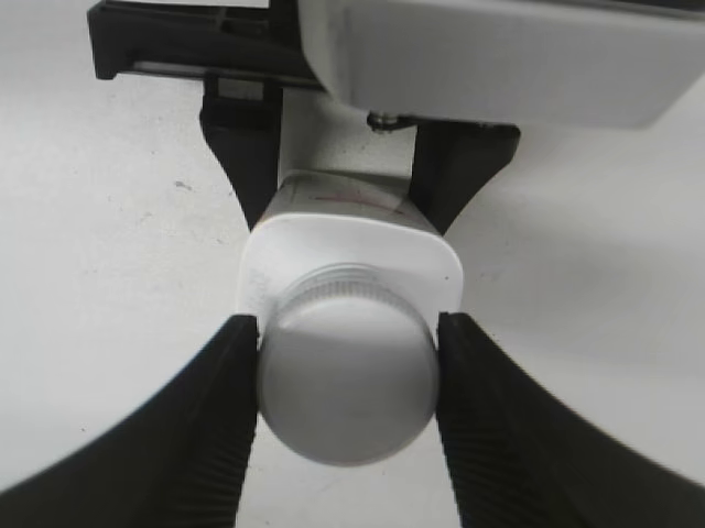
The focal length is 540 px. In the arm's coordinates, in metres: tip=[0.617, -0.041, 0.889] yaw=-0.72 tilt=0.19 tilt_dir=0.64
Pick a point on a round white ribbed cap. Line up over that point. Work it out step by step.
Round white ribbed cap: at (347, 372)
Going straight down, the gripper lands at: (350, 357)
Gap right in the picture ≈ -0.001 m
Gap up in the picture ≈ 0.002 m
Picture right, in the arm's axes = (cos(yaw), sin(yaw)) = (cos(-0.72), sin(-0.72)) = (0.752, -0.659)
Picture up, in the arm's axes = (-sin(yaw), cos(yaw)) = (0.659, 0.752)
Move = gap right * picture right + gap up * picture up = -0.001 * (0.752, -0.659) + 0.002 * (0.659, 0.752) = (0.001, 0.002) m
Goal = tip + move = (0.617, -0.041) + (0.001, 0.002) = (0.618, -0.039) m
Distance to move = sqrt(0.001^2 + 0.002^2) = 0.002 m
Already lined up (within 0.02 m)? 0.002 < 0.02, so yes
